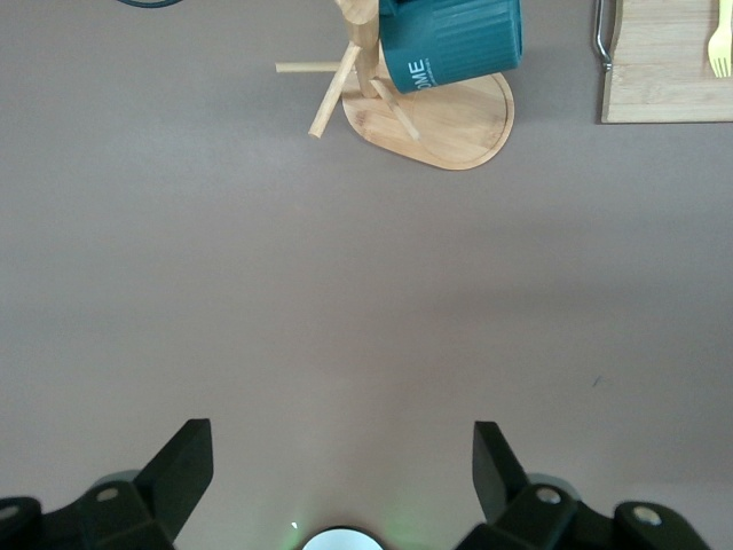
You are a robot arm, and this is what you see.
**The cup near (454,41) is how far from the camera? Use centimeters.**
The depth is 32.4 cm.

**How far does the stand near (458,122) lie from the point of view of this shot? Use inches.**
Roughly 22.1 in.

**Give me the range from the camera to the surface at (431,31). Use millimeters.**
Maybe 323 mm.

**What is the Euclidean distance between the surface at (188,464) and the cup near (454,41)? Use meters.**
Somewhere around 0.322 m.

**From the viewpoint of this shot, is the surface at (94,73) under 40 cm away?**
No.

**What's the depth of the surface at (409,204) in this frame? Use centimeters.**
That's 59.5 cm.

